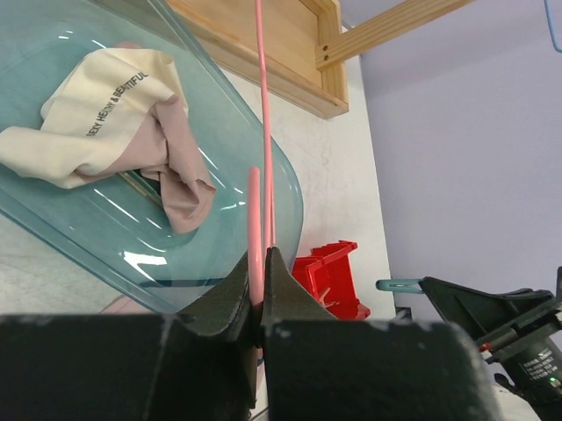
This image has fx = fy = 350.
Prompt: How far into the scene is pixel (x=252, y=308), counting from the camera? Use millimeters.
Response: The camera is 91 millimeters from pixel (x=252, y=308).

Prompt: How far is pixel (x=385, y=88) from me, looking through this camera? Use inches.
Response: Pixel (x=385, y=88) sits about 34.7 inches away.

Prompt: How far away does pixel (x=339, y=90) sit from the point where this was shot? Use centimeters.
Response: The camera is 65.4 centimeters from pixel (x=339, y=90).

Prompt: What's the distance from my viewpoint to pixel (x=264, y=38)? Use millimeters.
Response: I'd say 558 millimeters.

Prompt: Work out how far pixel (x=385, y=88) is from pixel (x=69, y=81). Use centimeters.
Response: Roughly 75.9 centimeters.

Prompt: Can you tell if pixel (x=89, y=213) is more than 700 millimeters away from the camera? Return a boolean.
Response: False

